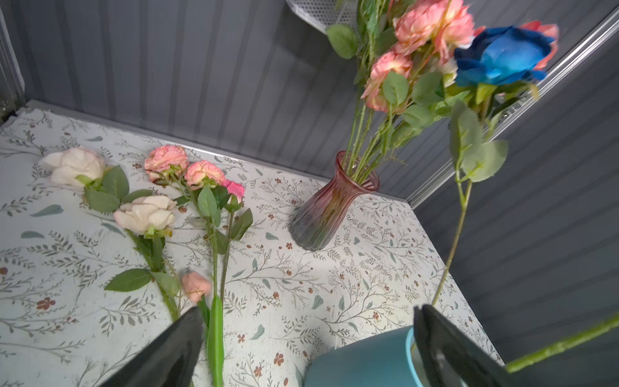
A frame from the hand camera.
| distance from fingertips to the vase located at (317, 221) (centimeters) | 35.6 |
| Vertical fingertip aim correction toward the dark blue rose (wrist cam) | up |
| the dark blue rose depth estimate (centimeters) | 18.3 |
| the dark blue rose side relative to gripper (left/right) | right |
